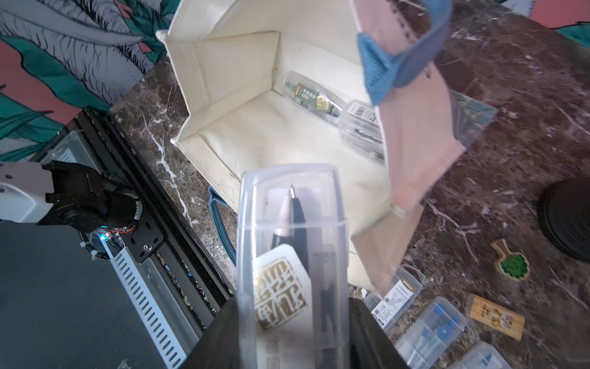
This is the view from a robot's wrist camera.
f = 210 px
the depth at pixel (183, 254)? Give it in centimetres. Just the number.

39.2

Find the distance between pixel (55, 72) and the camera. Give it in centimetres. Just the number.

42.6

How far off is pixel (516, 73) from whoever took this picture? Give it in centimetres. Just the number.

36.5

